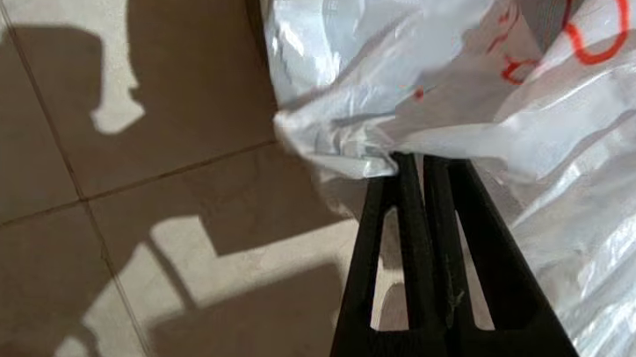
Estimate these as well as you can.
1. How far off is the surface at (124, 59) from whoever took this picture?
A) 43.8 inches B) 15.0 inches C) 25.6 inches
B) 15.0 inches
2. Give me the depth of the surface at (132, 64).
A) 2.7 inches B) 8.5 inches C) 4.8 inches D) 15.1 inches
D) 15.1 inches
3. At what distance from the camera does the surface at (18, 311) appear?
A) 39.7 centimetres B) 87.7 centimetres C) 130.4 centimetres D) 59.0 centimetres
A) 39.7 centimetres
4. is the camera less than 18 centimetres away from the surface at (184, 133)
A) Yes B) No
B) No
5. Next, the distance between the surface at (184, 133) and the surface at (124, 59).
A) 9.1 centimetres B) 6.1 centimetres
B) 6.1 centimetres
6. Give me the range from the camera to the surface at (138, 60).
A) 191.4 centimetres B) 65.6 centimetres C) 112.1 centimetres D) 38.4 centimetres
D) 38.4 centimetres
